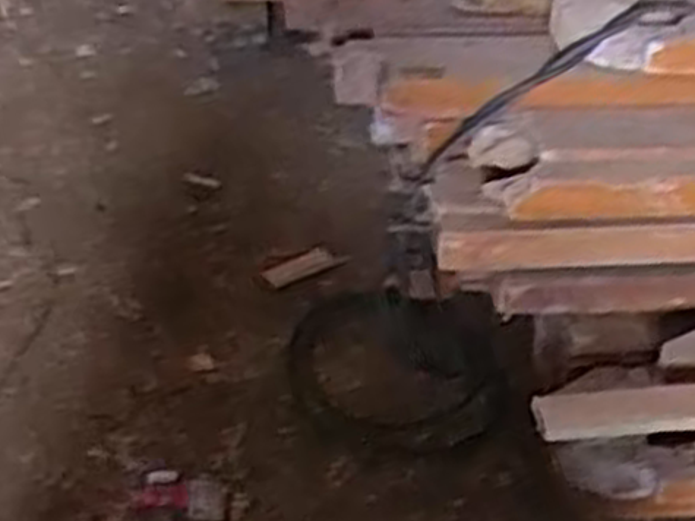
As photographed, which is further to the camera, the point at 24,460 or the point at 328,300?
the point at 328,300

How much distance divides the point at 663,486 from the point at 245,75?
97.7 centimetres

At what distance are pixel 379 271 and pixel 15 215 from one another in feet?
1.586

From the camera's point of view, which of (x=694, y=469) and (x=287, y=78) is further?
(x=287, y=78)

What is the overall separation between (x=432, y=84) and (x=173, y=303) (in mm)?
461

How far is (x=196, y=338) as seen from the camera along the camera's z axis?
1.286 metres

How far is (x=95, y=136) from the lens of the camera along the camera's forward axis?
158.7 centimetres

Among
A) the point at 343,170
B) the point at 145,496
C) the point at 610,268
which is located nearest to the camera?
the point at 610,268

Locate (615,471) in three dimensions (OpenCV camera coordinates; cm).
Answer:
(22.1, 17.4, 91.3)

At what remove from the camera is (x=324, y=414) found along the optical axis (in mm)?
1178

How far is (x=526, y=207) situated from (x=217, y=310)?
19.57 inches

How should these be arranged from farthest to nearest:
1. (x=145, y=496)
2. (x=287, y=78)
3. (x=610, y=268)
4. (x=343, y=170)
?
(x=287, y=78)
(x=343, y=170)
(x=145, y=496)
(x=610, y=268)

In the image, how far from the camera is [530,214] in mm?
940

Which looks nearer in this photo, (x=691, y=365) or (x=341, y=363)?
(x=691, y=365)

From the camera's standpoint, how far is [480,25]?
3.578 feet

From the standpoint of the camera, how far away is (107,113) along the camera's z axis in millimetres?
1621

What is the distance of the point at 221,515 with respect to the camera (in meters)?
1.101

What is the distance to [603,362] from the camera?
988 millimetres

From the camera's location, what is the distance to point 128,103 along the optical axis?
1.650 meters

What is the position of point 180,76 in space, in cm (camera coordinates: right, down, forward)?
(-24.3, -26.6, 170.3)

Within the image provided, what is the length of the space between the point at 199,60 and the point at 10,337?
0.580m

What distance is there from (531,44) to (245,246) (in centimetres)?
46.8

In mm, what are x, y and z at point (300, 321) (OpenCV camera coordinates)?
(-54, 70, 1305)
